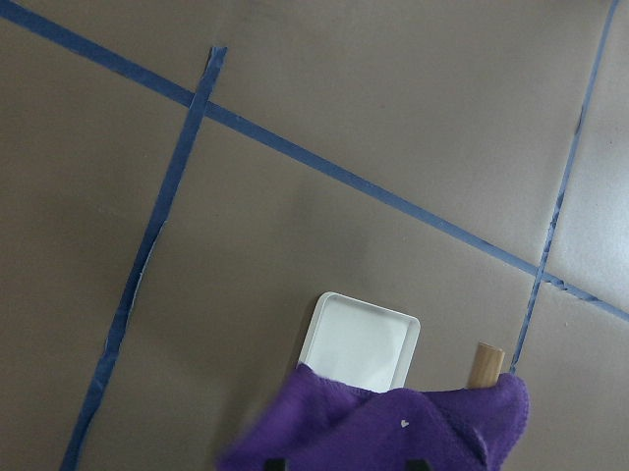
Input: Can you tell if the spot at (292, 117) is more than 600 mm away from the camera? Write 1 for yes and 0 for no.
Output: 0
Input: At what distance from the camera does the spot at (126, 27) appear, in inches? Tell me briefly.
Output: The distance between the lens and the spot at (126, 27) is 10.2 in.
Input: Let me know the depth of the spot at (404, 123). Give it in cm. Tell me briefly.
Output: Along the camera's viewing axis, the spot at (404, 123) is 37.7 cm out.
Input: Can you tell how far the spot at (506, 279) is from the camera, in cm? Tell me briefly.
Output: From where the picture was taken, the spot at (506, 279) is about 47.0 cm away.
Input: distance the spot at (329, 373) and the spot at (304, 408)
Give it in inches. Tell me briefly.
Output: The distance of the spot at (329, 373) from the spot at (304, 408) is about 5.8 in.
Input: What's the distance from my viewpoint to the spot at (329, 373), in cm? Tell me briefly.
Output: The camera sees the spot at (329, 373) at a depth of 36.0 cm.
